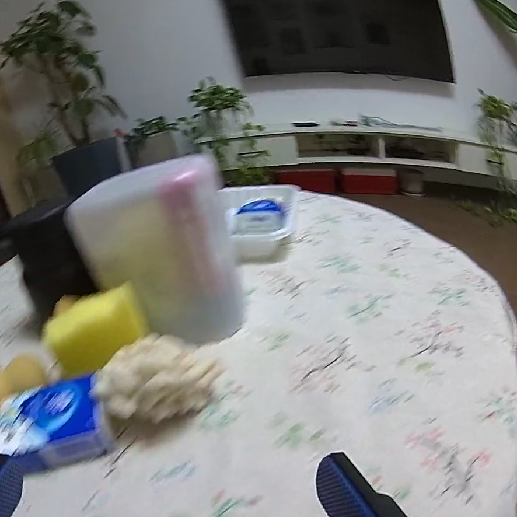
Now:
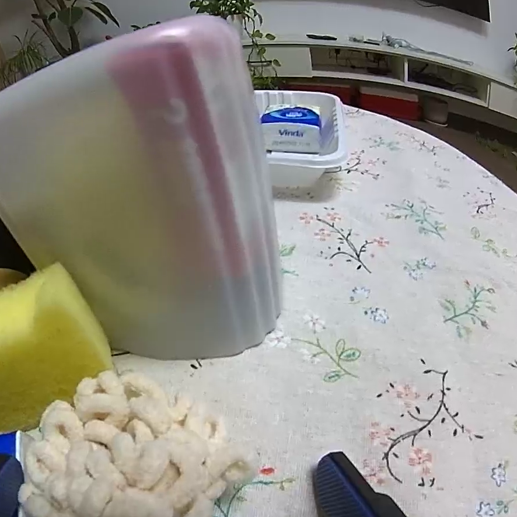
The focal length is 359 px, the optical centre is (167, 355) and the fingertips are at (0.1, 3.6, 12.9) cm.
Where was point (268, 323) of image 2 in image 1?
[233, 323]
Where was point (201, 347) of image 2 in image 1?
[198, 335]
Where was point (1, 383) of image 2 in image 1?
[89, 344]
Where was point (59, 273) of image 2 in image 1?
[128, 287]
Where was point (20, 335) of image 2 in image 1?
[104, 317]
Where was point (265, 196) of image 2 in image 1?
[227, 255]
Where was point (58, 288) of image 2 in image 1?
[127, 294]
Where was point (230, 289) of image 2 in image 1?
[211, 301]
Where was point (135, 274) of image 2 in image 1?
[162, 292]
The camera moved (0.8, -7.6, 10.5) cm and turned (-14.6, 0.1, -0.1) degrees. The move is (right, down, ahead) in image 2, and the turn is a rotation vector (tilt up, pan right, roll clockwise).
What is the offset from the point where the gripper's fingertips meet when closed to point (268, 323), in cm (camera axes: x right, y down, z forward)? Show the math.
Match in image 1: (233, 323)
Lens distortion: small
Corrected for the turn = (233, 323) rotated by (14.6, -0.1, 0.1) degrees = (236, 227)
Disparity in y = 227 - 323 = -96 px
Pixels from centre = 227 - 355 = -128 px
Depth = (focal length × move down - pixels from centre × move ahead) / disparity = (359 × (-7.6) - (-128) × 10.5) / (-96) = (-2728.4 - (-1344)) / (-96) = -1384.4 / (-96) = 14.4 cm
Right of the camera = (x - centre x) × depth / focal length = (268 - 167) × 14.4 / 359 = 4.1 cm
Down from the camera = (y - centre y) × depth / focal length = (323 - 355) × 14.4 / 359 = -1.3 cm
From the fingertips = (right, down, depth) - fingertips = (4.1, -1.3, 14.4) - (0.1, 3.6, 12.9) = (4.0, -4.9, 1.5) cm
Between the fingers? no
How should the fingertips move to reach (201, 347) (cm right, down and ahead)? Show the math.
Match in image 1: (198, 335)
Lens distortion: small
Corrected for the turn = (198, 335) rotated by (14.6, -0.1, 0.1) degrees = (199, 240)
Disparity in y = 240 - 347 = -107 px
Pixels from centre = 240 - 355 = -115 px
Depth = (focal length × move down - pixels from centre × move ahead) / disparity = (359 × (-7.6) - (-115) × 10.5) / (-107) = (-2728.4 - (-1207.5)) / (-107) = -1520.9 / (-107) = 14.2 cm
Right of the camera = (x - centre x) × depth / focal length = (201 - 167) × 14.2 / 359 = 1.3 cm
Down from the camera = (y - centre y) × depth / focal length = (347 - 355) × 14.2 / 359 = -0.3 cm
From the fingertips = (right, down, depth) - fingertips = (1.3, -0.3, 14.2) - (0.1, 3.6, 12.9) = (1.2, -3.9, 1.3) cm
Between the fingers? no
